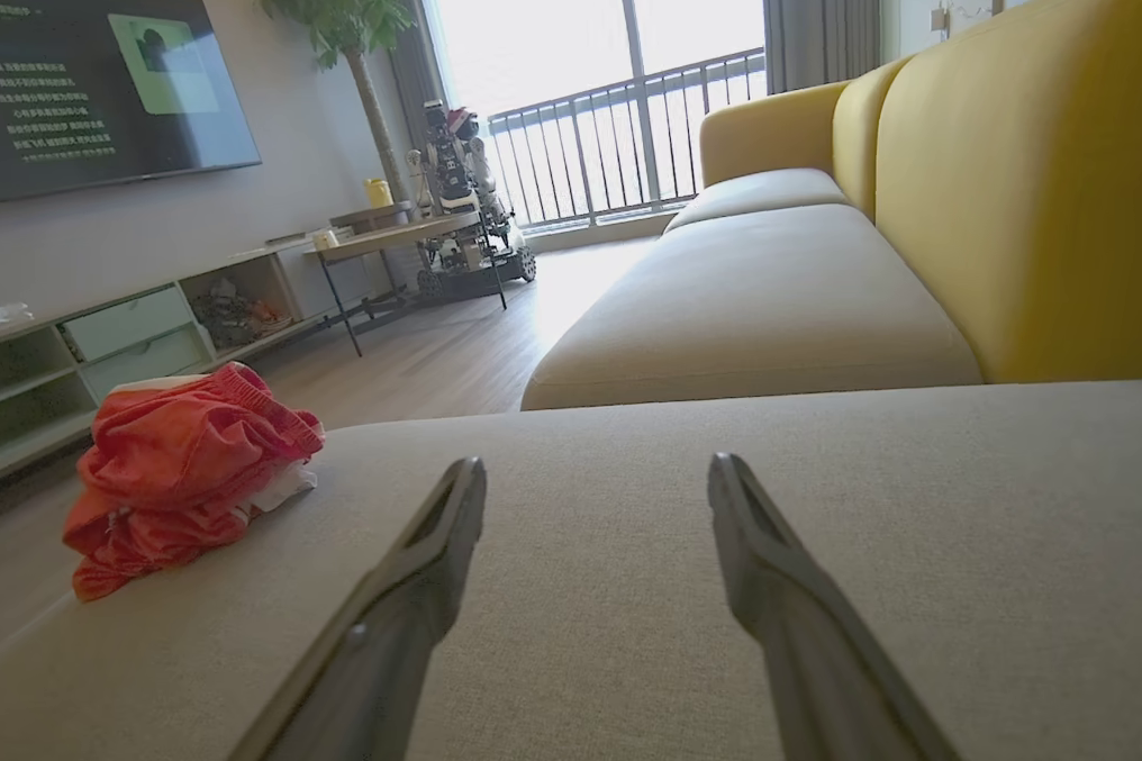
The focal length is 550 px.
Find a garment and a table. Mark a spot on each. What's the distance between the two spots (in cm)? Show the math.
Garment: at (182, 469), depth ≈ 38.7 cm
Table: at (397, 241), depth ≈ 230.9 cm
Difference in the image plane ≈ 94.9 cm
Depth difference = 230.9 − 38.7 = 192.2 cm
Straight-line distance = √(difference in the image plane² + depth difference²) = √(94.9² + 192.2²) = 214.4 cm
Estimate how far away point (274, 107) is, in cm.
292.0
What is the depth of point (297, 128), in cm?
306.7
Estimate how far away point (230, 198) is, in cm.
268.6
